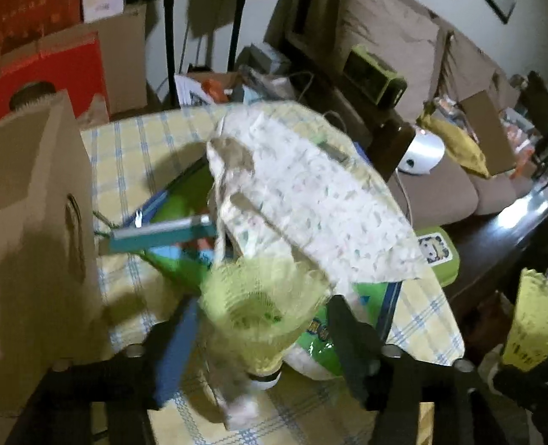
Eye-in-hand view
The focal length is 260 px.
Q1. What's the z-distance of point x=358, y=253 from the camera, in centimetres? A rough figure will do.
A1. about 20 cm

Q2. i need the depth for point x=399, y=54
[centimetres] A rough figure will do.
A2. about 71 cm

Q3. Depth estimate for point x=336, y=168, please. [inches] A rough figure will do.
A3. about 8 in

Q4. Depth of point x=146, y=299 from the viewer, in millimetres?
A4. about 167 mm

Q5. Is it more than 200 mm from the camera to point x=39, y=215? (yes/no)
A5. no

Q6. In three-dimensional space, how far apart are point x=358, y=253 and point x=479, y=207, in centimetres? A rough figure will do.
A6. about 99 cm

